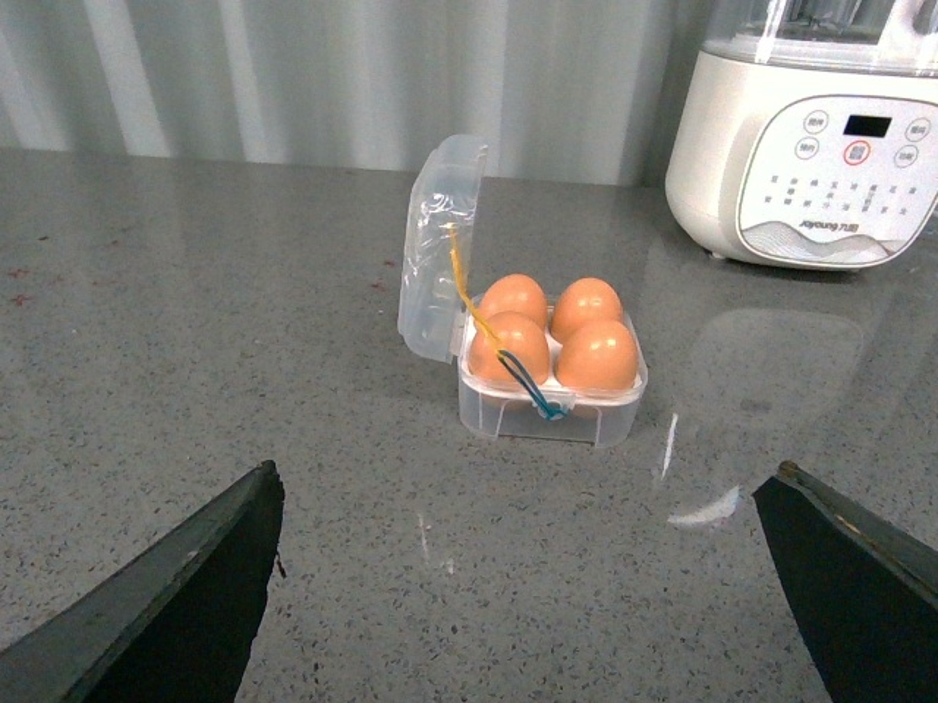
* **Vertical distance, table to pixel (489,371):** 4.0 centimetres
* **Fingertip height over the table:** 13.3 centimetres
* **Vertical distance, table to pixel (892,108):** 14.5 centimetres
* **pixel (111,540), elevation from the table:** 0.0 centimetres
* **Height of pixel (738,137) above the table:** 11.3 centimetres
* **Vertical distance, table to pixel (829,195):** 7.9 centimetres
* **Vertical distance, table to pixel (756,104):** 13.9 centimetres
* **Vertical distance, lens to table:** 20.6 centimetres
